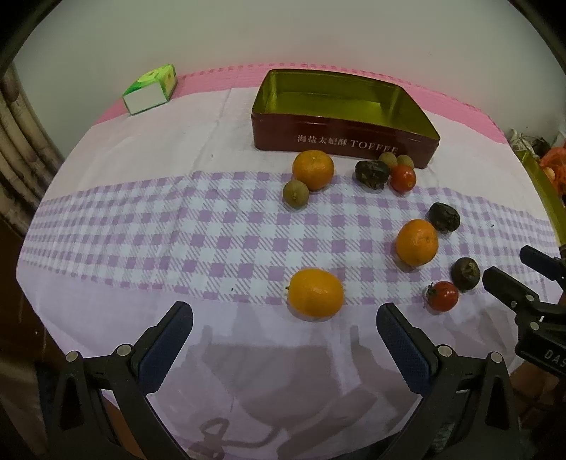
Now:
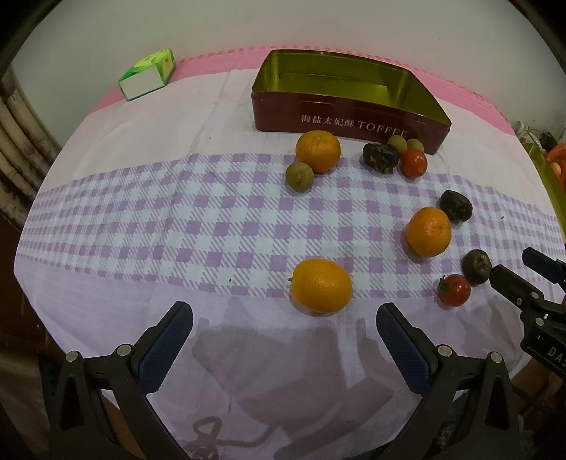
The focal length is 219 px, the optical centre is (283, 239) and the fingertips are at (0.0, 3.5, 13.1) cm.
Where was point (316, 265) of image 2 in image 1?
[311, 274]
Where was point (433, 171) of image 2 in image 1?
[423, 185]
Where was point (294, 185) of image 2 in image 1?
[291, 202]
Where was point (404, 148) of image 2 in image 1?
[395, 164]
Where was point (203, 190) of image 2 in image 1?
[206, 206]
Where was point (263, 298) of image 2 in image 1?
[263, 305]
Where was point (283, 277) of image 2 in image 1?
[281, 286]
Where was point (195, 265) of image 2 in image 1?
[199, 275]
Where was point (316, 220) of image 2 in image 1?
[311, 234]
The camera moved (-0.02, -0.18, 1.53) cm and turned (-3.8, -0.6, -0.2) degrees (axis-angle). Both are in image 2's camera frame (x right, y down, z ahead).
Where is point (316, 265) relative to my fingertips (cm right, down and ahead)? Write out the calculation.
Match in image 1: (311, 274)
Lens distortion: small
With the camera's turn undone = (311, 274) rotated by (3.8, 0.6, 0.2) degrees = (313, 259)
Disparity in y = 259 - 265 = -6 px, too small to triangulate
Depth: about 13.4 cm
Right of the camera = (x - centre x) * depth / focal length = (316 - 283) * 13.4 / 219 = 2.0 cm
Down from the camera = (y - centre y) * depth / focal length = (265 - 239) * 13.4 / 219 = 1.6 cm
From the fingertips = (right, down, depth) - fingertips = (2.0, 1.6, 13.4) - (0.0, 3.5, 13.1) = (2.0, -1.9, 0.3) cm
Between the fingers? maybe
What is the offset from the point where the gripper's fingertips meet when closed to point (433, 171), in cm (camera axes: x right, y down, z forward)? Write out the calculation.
Match in image 1: (423, 185)
Lens distortion: too large to triangulate
Depth: about 20.3 cm
Right of the camera: about 17.6 cm
Down from the camera: about -8.0 cm
From the fingertips = (right, down, depth) - fingertips = (17.6, -8.0, 20.3) - (0.0, 3.5, 13.1) = (17.6, -11.5, 7.2) cm
Between the fingers? no
